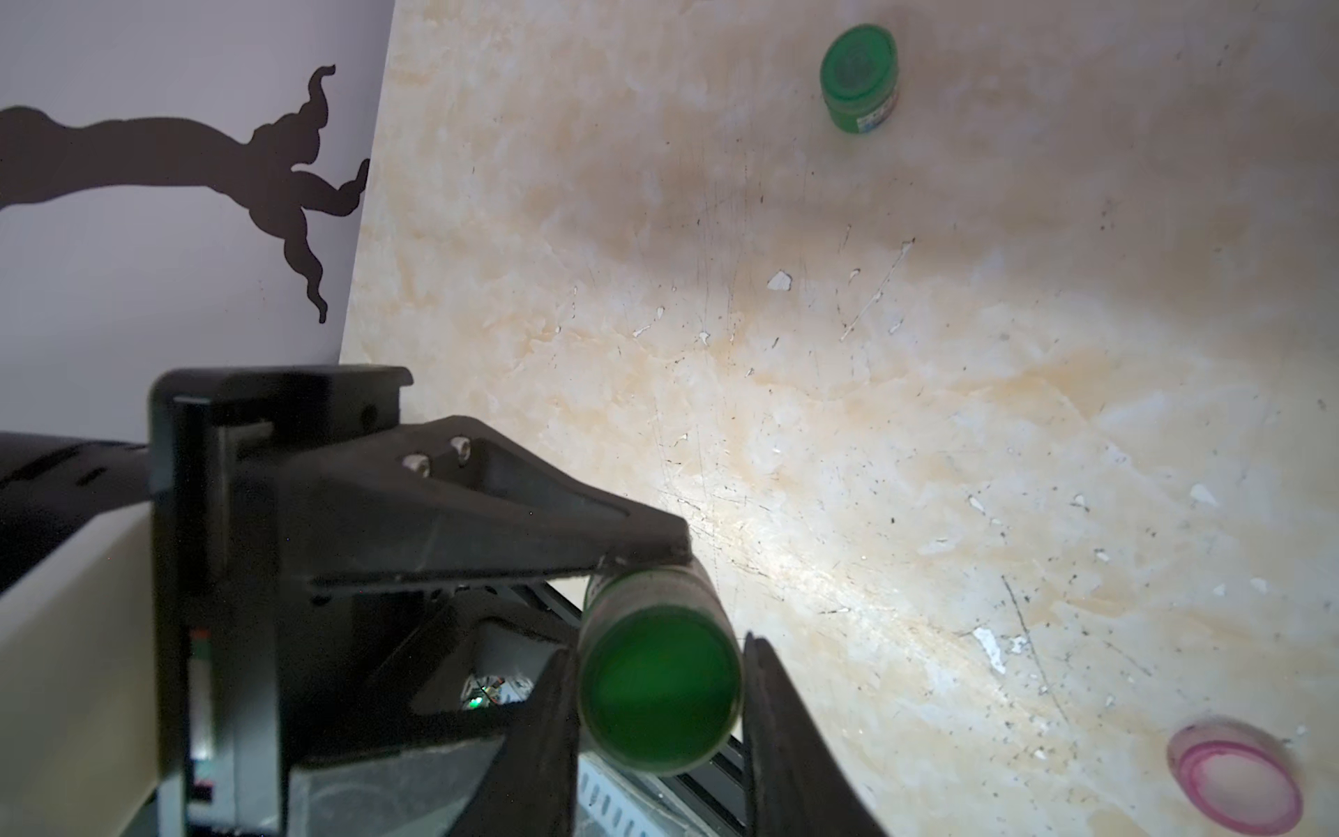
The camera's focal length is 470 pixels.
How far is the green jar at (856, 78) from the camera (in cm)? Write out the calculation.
True size ≈ 3.4 cm
Edges: (820, 78), (897, 78)
Size in the image = 897 − 820 = 77 px
Depth = focal length × true size ÷ size in the image = 470 × 3.4 ÷ 77 = 20.8 cm
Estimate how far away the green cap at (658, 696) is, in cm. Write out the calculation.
True size ≈ 3.1 cm
Edges: (644, 770), (676, 606)
Size in the image = √((676 − 644)² + (770 − 606)²) = 167 px
Depth = focal length × true size ÷ size in the image = 470 × 3.1 ÷ 167 = 8.7 cm
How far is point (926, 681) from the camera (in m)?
0.245
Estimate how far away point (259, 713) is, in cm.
8.6
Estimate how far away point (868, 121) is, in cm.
23.8
